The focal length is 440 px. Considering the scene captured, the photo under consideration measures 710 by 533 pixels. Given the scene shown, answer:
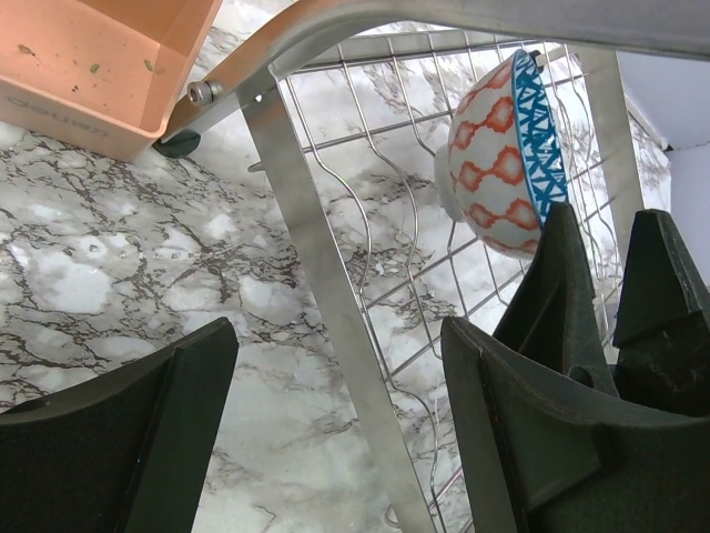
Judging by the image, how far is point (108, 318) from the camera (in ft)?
0.617

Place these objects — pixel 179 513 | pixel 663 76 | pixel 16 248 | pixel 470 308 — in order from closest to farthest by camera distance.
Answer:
1. pixel 179 513
2. pixel 16 248
3. pixel 470 308
4. pixel 663 76

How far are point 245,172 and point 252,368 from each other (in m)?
0.104

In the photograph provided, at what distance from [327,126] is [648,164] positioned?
611mm

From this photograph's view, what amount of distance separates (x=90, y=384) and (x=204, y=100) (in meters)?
0.105

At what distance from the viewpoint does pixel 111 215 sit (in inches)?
7.50

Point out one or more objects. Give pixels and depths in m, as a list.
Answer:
- bowl (505,156): 0.199 m

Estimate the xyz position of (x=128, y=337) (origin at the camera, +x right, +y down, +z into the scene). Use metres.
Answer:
(-0.103, 0.029, 0.193)

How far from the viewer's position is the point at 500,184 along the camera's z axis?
205 mm

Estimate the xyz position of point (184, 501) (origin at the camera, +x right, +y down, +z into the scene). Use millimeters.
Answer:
(-43, 56, 105)

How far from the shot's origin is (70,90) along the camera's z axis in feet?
0.597

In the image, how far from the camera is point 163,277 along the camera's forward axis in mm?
204

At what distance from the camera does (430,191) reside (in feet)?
1.082

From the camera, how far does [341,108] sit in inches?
10.89

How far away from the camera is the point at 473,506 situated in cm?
11.5

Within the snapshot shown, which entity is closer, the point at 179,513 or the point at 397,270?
the point at 179,513

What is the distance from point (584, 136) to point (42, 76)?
0.526 m

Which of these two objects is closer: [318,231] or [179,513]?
[179,513]
